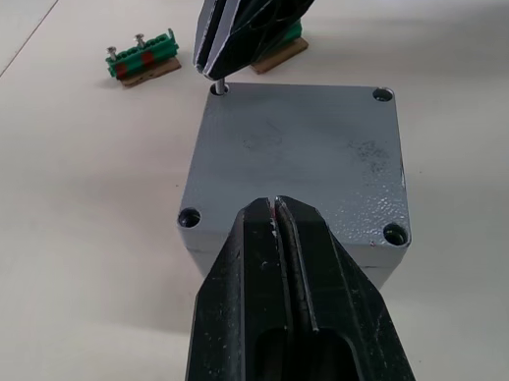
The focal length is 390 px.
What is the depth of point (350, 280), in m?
0.065
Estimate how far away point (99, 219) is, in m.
0.207
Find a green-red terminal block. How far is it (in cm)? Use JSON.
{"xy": [143, 55], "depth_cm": 25.9}
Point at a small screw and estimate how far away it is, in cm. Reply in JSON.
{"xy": [218, 87], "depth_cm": 15.4}
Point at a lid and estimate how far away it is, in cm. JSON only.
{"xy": [299, 154], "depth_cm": 13.8}
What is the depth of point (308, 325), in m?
0.059
